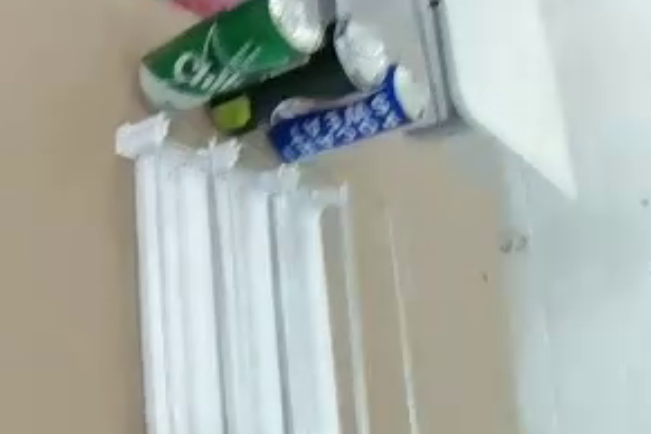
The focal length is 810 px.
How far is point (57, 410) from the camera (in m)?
0.46
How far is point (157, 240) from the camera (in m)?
0.55
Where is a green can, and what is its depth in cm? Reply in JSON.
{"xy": [269, 34], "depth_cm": 49.7}
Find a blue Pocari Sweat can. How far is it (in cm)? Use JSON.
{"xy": [305, 128], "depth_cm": 66.8}
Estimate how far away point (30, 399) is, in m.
0.45
